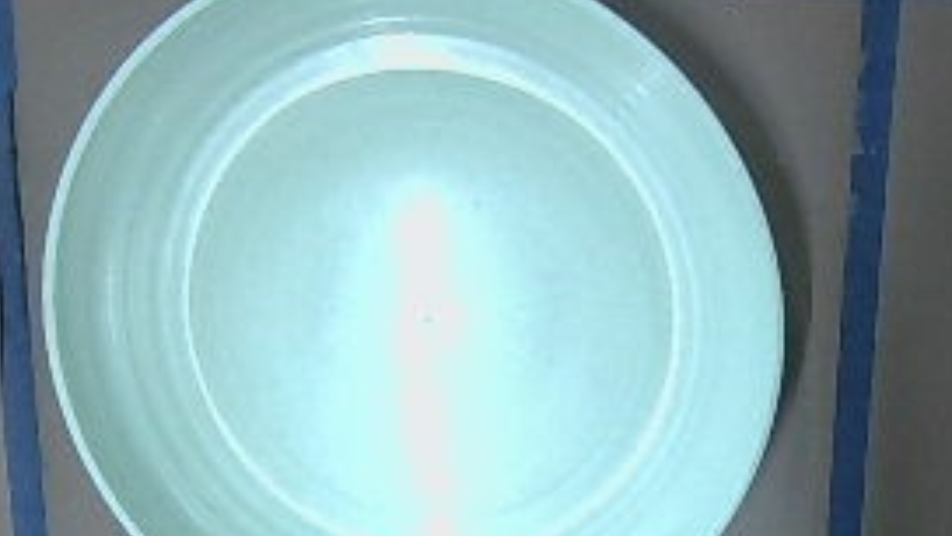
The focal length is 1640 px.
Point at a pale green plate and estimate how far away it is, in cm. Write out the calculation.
Pixel: (414, 310)
Endpoints: (43, 311), (782, 311)
Span in the image = 782 − 43 = 739 px
Actual span ≈ 19.7 cm
Depth = focal length × actual span ÷ span in the image = 1640 × 19.7 ÷ 739 = 43.7 cm
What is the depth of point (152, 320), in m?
0.448
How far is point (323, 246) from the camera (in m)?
0.446
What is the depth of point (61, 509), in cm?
47.9
